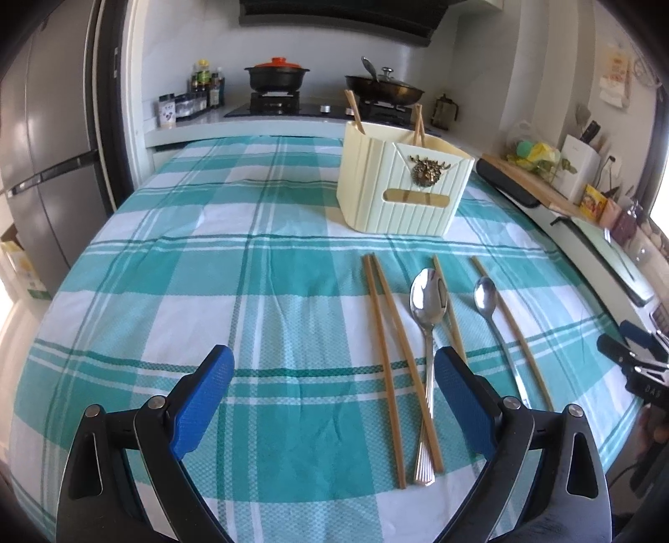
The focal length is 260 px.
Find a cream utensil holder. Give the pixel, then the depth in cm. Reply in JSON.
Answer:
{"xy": [401, 184], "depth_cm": 28.6}

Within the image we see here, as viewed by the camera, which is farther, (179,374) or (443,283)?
(443,283)

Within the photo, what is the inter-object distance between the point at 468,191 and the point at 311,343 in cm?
53.7

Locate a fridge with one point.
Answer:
(45, 167)

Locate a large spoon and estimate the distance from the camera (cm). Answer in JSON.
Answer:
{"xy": [427, 300], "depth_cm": 23.4}

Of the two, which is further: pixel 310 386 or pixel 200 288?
pixel 200 288

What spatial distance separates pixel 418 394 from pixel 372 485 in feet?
0.255

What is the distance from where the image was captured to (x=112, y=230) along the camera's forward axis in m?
0.277

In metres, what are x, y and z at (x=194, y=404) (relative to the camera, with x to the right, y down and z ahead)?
(-0.048, 0.044, 0.072)

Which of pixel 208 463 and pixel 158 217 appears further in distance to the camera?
pixel 158 217

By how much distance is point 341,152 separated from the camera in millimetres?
593

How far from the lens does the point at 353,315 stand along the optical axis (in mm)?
229

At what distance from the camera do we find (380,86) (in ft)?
2.350

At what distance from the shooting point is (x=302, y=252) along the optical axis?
0.284 m

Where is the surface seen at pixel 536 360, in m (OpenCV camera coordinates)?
(0.220, 0.091, 0.204)

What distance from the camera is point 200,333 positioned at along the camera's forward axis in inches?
7.59

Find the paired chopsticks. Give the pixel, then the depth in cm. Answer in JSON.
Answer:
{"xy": [385, 355], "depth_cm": 19.7}

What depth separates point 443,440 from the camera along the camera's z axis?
0.147 m

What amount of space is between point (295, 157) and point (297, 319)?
0.436 meters

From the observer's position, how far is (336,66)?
3.045ft

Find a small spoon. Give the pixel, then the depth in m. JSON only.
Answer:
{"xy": [484, 296], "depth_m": 0.247}

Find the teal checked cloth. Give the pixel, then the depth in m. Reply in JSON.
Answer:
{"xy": [209, 272], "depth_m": 0.245}

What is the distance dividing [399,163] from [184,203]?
315mm
